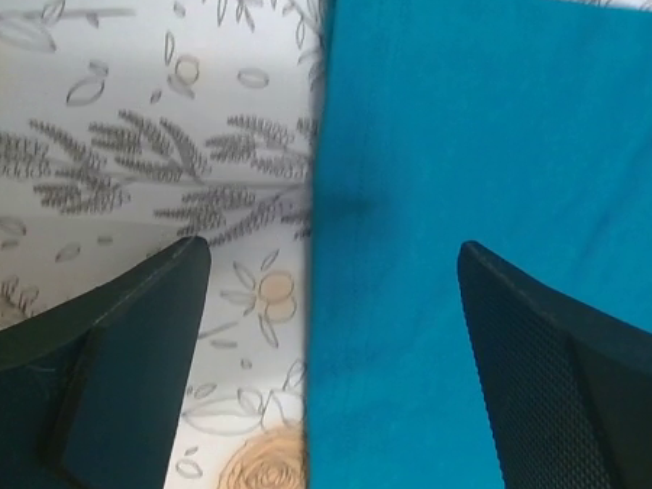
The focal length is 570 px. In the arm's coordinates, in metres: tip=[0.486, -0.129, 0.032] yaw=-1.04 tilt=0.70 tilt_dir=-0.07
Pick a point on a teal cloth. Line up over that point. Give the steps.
Teal cloth: at (620, 149)
Where the gripper would land: (305, 230)
Error right in the image ≈ 0.120 m
Error up in the image ≈ 0.013 m
Image right, in the arm's axes = (cos(yaw), sin(yaw)) = (cos(-1.04), sin(-1.04)) = (0.506, -0.862)
Image up, in the arm's axes = (-sin(yaw), cos(yaw)) = (0.862, 0.506)
Move = error right × image right + error up × image up = 0.120 × (0.506, -0.862) + 0.013 × (0.862, 0.506) = (0.072, -0.097) m
New position = tip + move = (0.486, -0.129) + (0.072, -0.097) = (0.558, -0.226) m
Length of the move = √(0.072² + (-0.097)²) = 0.121 m
Lined up already (within 0.02 m)? 0.121 ≥ 0.02, so no
